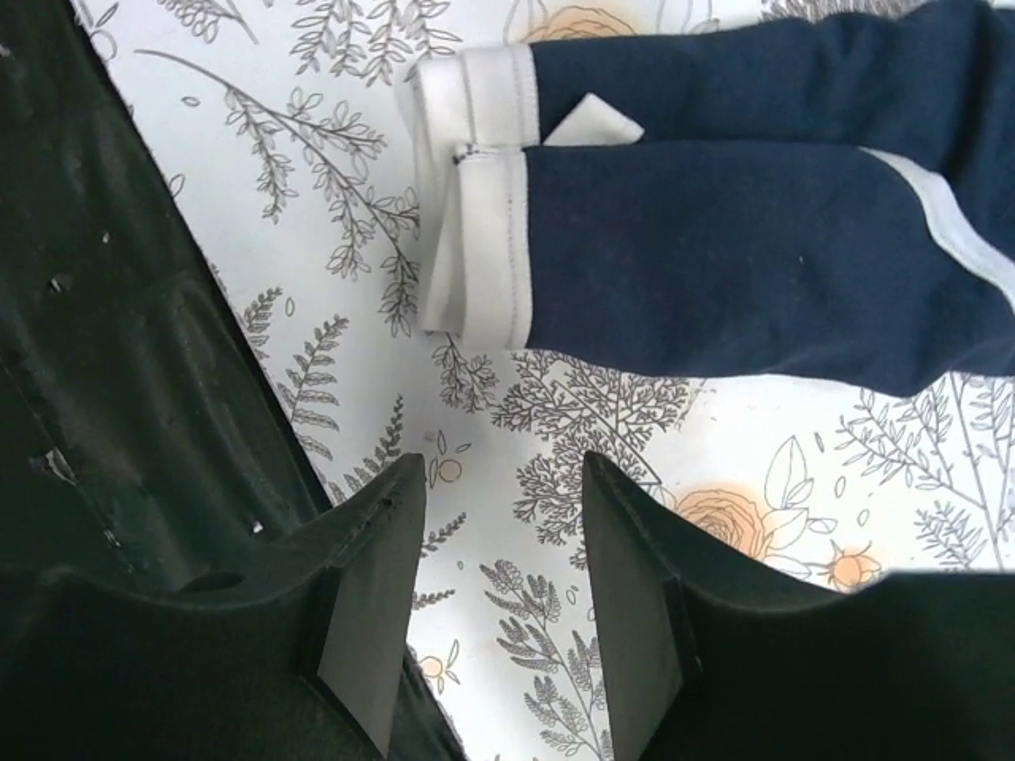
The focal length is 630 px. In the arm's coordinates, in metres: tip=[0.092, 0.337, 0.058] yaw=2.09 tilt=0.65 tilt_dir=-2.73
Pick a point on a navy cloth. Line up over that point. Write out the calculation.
Navy cloth: pixel (735, 244)
Going straight down, the gripper lands at: (493, 418)
Gap right in the picture ≈ 0.062 m
Gap up in the picture ≈ 0.051 m
Picture right, in the arm's axes = (cos(yaw), sin(yaw)) = (cos(2.09), sin(2.09)) = (-0.496, 0.868)
Picture up, in the arm's axes = (-sin(yaw), cos(yaw)) = (-0.868, -0.496)
Move = gap right × picture right + gap up × picture up = 0.062 × (-0.496, 0.868) + 0.051 × (-0.868, -0.496) = (-0.075, 0.029) m
New position = tip + move = (0.092, 0.337) + (-0.075, 0.029) = (0.017, 0.366) m
Length of the move = √((-0.075)² + 0.029²) = 0.080 m
Lined up already (within 0.02 m)? 0.080 ≥ 0.02, so no
